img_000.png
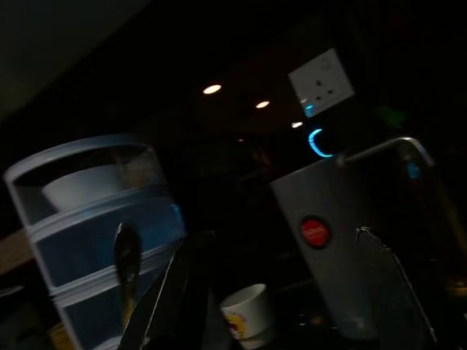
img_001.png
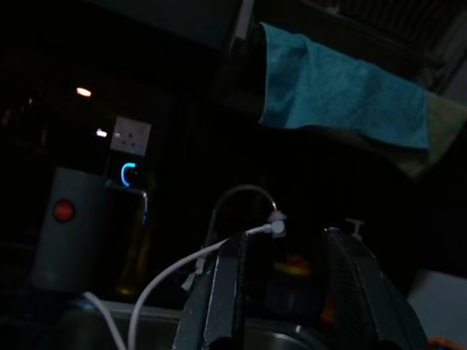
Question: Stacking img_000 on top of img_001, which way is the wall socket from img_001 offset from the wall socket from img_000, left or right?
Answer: left

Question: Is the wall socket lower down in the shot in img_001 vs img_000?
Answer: yes

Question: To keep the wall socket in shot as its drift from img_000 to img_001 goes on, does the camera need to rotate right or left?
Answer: left

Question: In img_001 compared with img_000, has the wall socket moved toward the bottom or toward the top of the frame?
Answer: toward the bottom

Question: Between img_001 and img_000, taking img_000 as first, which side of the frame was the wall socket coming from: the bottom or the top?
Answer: the top

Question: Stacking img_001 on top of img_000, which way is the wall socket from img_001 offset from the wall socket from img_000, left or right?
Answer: left

